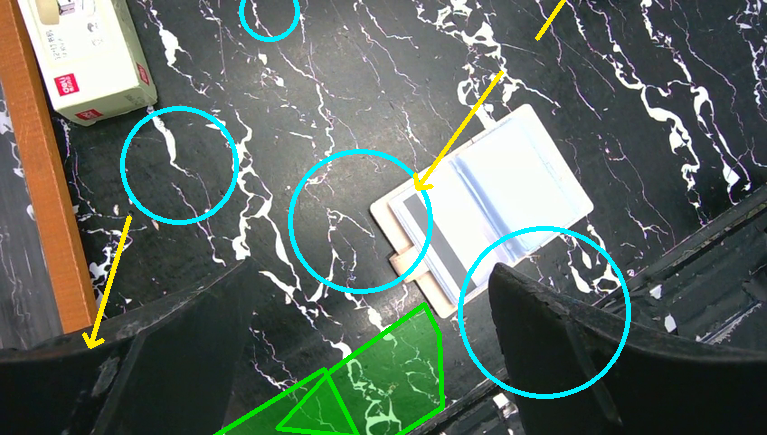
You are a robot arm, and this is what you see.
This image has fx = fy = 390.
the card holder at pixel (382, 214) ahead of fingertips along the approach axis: 0.114 m
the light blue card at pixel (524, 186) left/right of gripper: right
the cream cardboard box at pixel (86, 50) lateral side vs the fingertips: left
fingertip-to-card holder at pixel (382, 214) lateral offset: right 0.007 m
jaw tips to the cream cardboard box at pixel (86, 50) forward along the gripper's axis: 0.160 m
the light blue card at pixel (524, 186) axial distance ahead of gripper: 0.139 m
